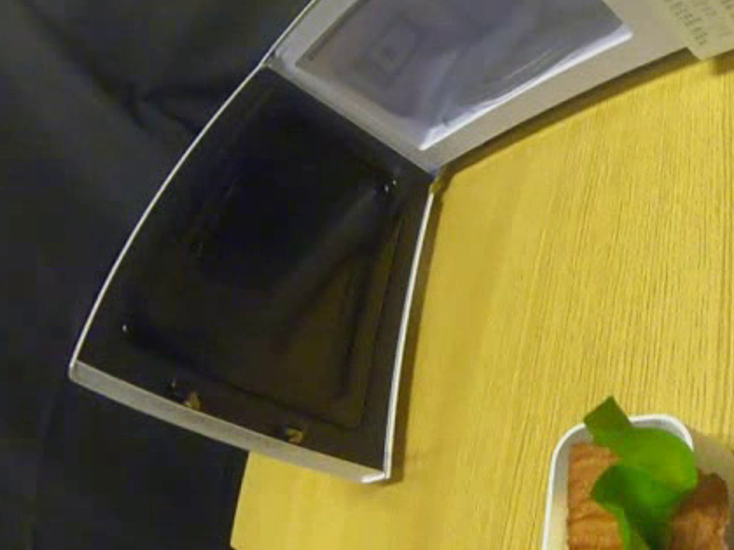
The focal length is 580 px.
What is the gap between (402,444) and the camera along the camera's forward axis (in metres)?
0.401

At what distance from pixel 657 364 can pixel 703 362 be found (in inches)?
1.02

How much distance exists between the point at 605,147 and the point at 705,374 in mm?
227

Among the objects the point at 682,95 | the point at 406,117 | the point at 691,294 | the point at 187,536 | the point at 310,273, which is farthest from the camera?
the point at 187,536

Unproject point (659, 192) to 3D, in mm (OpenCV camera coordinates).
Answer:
(173, -60, 303)

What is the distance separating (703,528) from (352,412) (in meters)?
0.302

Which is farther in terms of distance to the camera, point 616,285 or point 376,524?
point 376,524

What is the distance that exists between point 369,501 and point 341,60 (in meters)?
0.429

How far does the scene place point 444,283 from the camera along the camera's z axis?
1.512ft

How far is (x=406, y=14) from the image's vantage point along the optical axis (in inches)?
17.23

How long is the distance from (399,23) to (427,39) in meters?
0.034

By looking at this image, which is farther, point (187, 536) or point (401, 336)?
point (187, 536)

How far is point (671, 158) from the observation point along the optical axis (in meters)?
0.310

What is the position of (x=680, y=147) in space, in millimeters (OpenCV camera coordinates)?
(191, -98, 308)

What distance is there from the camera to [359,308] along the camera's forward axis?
0.443m

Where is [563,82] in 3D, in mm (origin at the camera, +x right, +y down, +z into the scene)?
(145, -181, 414)

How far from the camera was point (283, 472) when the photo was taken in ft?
1.890

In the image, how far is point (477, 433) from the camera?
334 millimetres

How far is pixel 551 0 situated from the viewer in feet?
1.245

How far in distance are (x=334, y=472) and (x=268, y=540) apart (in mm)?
261

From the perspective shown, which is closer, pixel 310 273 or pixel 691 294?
pixel 691 294

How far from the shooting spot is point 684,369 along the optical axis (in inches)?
8.98

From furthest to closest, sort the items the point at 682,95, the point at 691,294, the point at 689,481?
the point at 682,95 > the point at 691,294 > the point at 689,481
